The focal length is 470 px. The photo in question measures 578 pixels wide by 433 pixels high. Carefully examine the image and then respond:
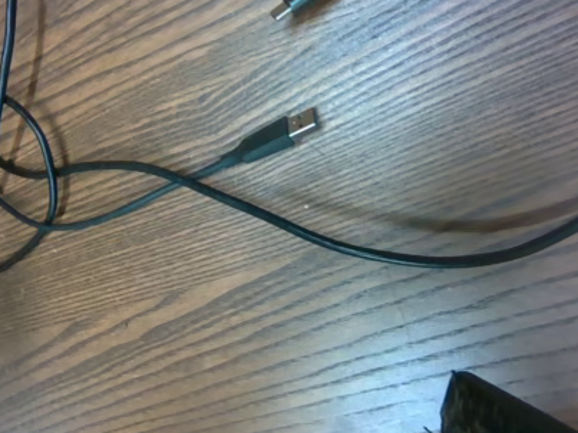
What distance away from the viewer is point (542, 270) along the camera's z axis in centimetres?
21.1

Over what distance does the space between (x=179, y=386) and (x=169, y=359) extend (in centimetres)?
1.8

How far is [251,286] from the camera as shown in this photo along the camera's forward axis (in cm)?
24.2

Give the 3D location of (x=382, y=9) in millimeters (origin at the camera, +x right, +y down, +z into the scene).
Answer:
(38, -87, 203)

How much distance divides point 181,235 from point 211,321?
51 millimetres

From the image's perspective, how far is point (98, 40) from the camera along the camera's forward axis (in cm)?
23.3

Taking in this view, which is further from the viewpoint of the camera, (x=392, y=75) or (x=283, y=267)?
(x=283, y=267)

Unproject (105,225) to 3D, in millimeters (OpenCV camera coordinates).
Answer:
(-105, 5, 255)

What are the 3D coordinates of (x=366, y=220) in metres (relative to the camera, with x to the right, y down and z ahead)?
(0.035, 0.002, 0.223)

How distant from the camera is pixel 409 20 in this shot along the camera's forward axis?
0.20m

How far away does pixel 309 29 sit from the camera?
0.21 metres

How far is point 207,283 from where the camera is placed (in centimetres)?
24.8

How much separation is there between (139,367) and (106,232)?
8.5 cm

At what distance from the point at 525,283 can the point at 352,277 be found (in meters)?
0.07

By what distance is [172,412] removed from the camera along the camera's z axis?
27.2 cm

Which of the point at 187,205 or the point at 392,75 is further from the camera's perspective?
the point at 187,205

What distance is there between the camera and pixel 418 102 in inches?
8.17

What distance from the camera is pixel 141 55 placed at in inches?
9.05

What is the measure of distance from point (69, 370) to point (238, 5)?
242mm

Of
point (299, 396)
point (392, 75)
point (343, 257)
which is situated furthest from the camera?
point (299, 396)

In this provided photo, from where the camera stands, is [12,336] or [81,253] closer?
[81,253]

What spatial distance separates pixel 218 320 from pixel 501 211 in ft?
0.48

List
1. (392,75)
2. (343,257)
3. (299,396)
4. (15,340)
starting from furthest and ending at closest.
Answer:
(15,340)
(299,396)
(343,257)
(392,75)
